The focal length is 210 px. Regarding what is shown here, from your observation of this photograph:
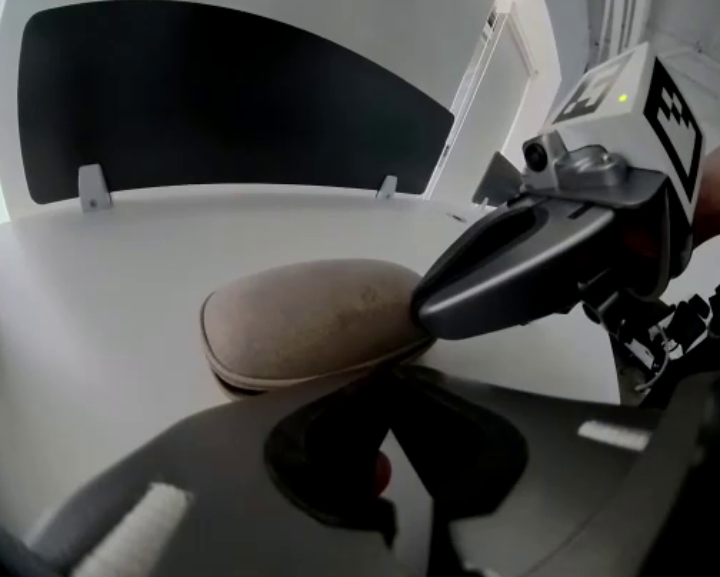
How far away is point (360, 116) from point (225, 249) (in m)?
0.342

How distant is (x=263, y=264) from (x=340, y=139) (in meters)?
0.299

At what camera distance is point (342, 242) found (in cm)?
29.7

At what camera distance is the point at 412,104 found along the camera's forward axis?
0.364m

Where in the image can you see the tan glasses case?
(316,317)

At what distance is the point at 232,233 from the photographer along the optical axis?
244 mm

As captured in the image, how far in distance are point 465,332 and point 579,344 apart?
0.366 m

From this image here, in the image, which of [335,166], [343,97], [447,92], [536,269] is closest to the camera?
[536,269]

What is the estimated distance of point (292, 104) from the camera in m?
0.268

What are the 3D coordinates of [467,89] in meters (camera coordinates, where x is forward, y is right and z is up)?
(0.662, 0.469, 0.911)

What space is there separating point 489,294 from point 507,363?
188mm

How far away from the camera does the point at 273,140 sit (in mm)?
298

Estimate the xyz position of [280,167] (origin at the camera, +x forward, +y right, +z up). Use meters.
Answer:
(0.339, -0.145, 0.208)

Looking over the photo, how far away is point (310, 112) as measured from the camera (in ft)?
0.955

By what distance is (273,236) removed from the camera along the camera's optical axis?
26.3cm

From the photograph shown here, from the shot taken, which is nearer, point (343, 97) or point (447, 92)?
point (343, 97)

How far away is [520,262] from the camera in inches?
2.58

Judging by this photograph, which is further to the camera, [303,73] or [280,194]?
[280,194]
